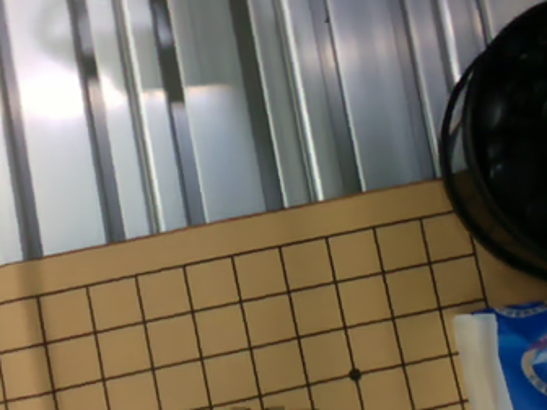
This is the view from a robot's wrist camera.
Prompt: Compute the depth of the surface at (x=46, y=353) in camera coordinates.
Response: approximately 34.5 cm

Prompt: Depth reading at the surface at (x=100, y=96)?
Response: approximately 36.5 cm

Prompt: How far away from the viewer does the surface at (x=310, y=331) sit?
Response: approximately 35.2 cm

Prompt: Now find how far the surface at (x=310, y=331) is from the surface at (x=215, y=184).
Response: approximately 8.5 cm

Prompt: Quick one: depth of the surface at (x=215, y=184)?
Response: approximately 36.3 cm

Prompt: Check whether the distance from the camera to the surface at (x=381, y=171) exceeds 54 cm.
Response: no

Prompt: Please determine how far apart the surface at (x=46, y=353) and the surface at (x=119, y=183) are.
Response: approximately 8.8 cm

Prompt: Depth reading at the surface at (x=80, y=311)?
Response: approximately 34.8 cm

